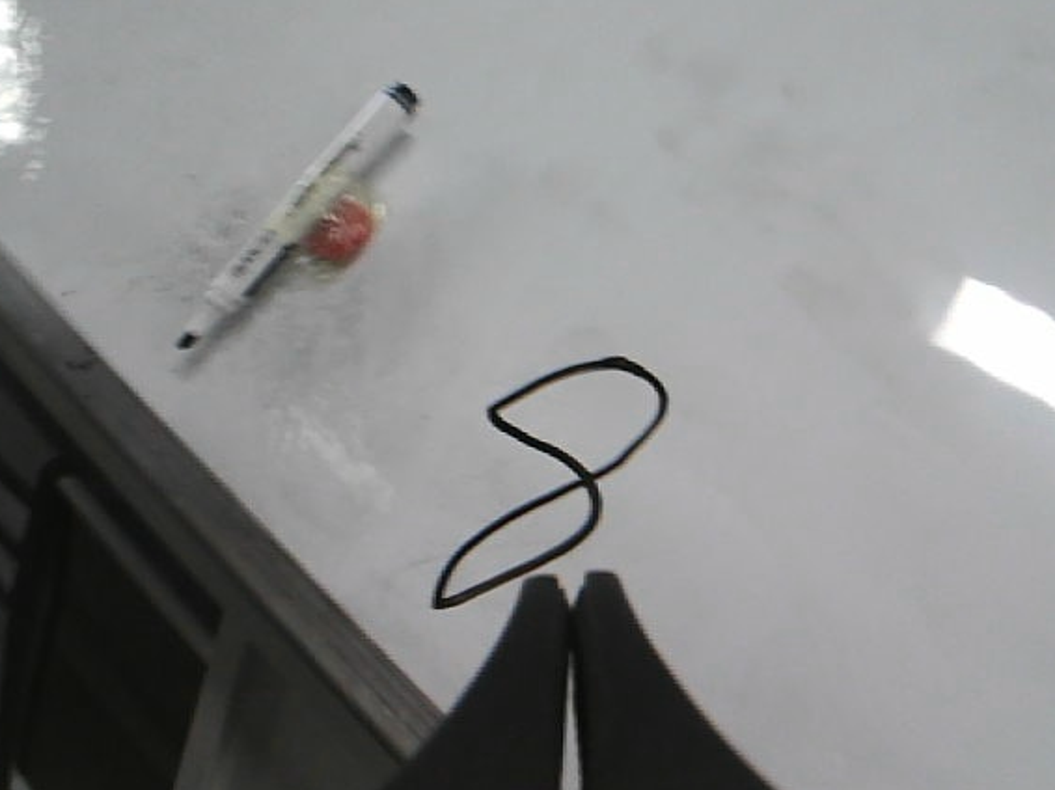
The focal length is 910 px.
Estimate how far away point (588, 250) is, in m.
0.36
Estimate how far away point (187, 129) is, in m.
0.44
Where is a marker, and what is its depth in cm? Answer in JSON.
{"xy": [368, 138], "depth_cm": 39.8}
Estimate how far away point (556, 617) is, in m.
0.10
